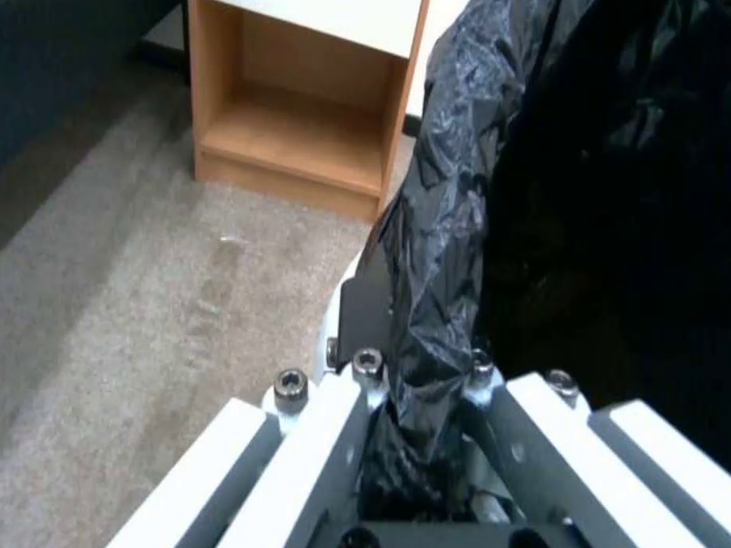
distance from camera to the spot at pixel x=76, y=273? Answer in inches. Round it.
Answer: Roughly 23 in.
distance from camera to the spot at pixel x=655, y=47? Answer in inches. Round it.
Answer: Roughly 6 in.
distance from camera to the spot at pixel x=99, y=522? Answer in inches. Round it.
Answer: Roughly 16 in.
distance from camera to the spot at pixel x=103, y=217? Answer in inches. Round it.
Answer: Roughly 26 in.
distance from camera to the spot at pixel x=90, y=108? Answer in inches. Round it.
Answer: Roughly 34 in.
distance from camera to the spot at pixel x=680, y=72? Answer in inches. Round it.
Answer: Roughly 6 in.
